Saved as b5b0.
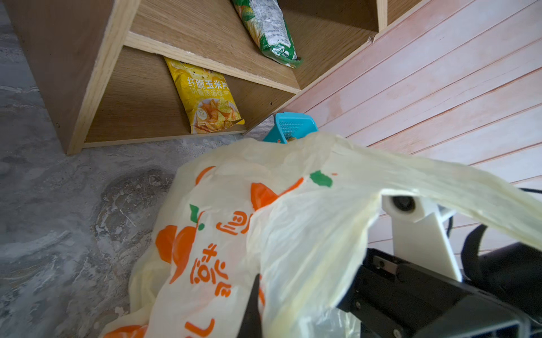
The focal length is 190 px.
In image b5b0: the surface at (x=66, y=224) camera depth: 193 mm.
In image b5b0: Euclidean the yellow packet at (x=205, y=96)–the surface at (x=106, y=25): 244 mm.
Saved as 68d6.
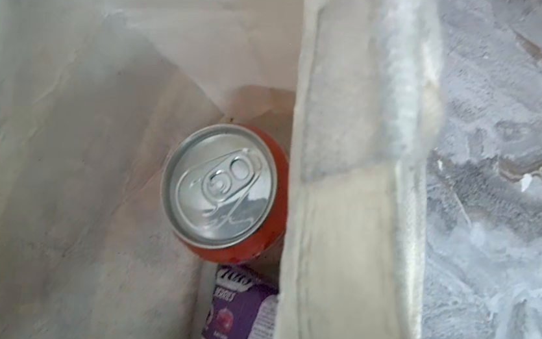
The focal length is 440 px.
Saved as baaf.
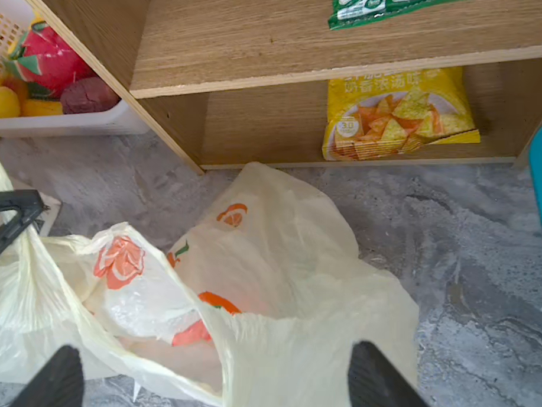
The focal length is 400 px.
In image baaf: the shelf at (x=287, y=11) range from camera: 290 mm.
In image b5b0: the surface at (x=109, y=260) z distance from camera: 208 mm.
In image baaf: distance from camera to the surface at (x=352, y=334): 254 mm.
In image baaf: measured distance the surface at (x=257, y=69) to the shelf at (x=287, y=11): 52 mm.
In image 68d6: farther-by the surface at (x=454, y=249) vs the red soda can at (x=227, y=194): 85 mm.
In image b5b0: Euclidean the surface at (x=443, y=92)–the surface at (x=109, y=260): 733 mm.
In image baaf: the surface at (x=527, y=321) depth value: 360 mm.
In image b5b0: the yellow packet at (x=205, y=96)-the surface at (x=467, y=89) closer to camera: The yellow packet at (x=205, y=96).
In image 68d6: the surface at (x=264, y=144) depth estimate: 199 mm.
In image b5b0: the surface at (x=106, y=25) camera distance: 112 mm.
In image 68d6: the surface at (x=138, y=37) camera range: 211 mm.
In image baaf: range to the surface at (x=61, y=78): 485 mm.
